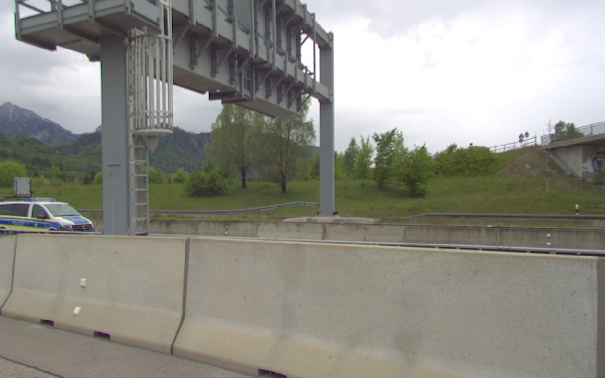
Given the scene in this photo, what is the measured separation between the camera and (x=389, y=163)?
5411cm

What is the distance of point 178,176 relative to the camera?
70252 millimetres

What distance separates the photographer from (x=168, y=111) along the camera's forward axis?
9.10m

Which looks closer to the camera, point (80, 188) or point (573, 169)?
point (573, 169)

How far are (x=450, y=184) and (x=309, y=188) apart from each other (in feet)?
51.2

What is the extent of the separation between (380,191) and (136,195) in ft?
151

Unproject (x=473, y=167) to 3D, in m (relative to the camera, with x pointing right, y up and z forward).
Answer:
(20.38, 2.48, 61.54)

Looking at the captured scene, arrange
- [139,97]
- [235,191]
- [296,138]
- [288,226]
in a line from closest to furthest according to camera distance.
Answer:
[139,97] < [288,226] < [296,138] < [235,191]

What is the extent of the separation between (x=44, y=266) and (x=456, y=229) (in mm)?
17592

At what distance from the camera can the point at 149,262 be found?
5.12 meters

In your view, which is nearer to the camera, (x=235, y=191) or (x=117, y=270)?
(x=117, y=270)

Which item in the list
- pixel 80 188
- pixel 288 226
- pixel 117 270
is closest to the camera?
pixel 117 270

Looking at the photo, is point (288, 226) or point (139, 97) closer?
point (139, 97)

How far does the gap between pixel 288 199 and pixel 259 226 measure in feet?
88.1

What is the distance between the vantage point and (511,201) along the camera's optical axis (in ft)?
143

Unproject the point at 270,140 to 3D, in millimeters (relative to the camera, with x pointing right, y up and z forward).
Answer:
(-3734, 5425, 54755)

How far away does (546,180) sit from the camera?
55398 mm

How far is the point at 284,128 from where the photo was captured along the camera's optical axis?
1965 inches

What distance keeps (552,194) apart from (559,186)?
8.83 m

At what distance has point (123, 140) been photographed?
9.10 m

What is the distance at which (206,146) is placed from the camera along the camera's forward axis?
58.3m

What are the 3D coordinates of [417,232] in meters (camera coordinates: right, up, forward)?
(4.84, -1.79, 21.25)

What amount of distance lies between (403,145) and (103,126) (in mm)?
57555
